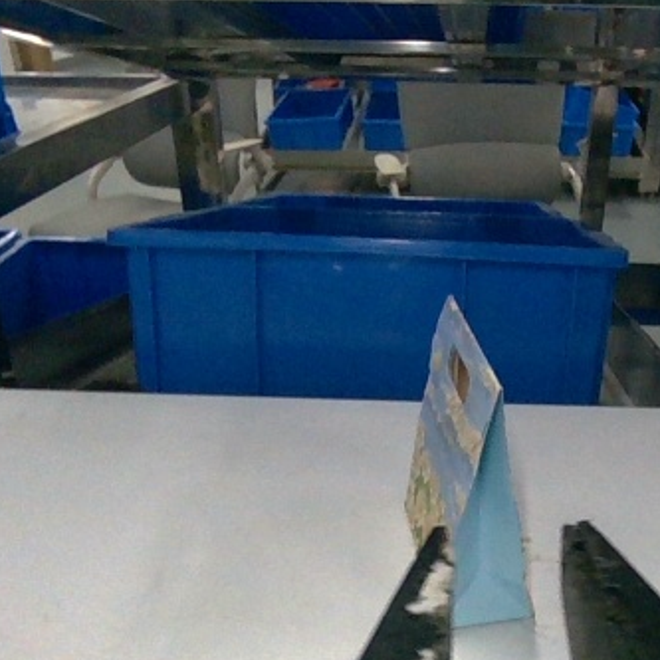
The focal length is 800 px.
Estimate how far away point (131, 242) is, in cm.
70.7
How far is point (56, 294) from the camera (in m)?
1.510
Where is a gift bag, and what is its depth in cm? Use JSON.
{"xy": [458, 480], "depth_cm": 43.2}
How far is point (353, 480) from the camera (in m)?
0.580
